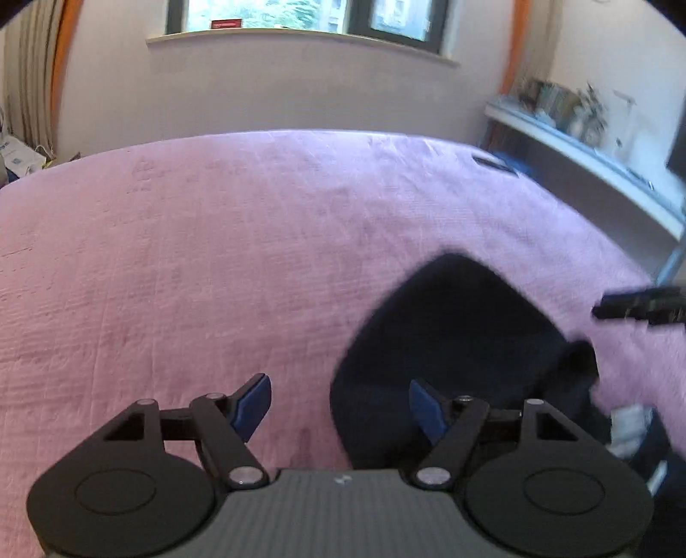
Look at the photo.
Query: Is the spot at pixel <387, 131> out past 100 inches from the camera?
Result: No.
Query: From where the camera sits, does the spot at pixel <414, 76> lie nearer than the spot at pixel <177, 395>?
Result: No.
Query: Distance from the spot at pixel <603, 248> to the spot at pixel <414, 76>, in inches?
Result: 54.2 inches.
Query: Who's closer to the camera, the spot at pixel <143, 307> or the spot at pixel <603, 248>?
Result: The spot at pixel <143, 307>.
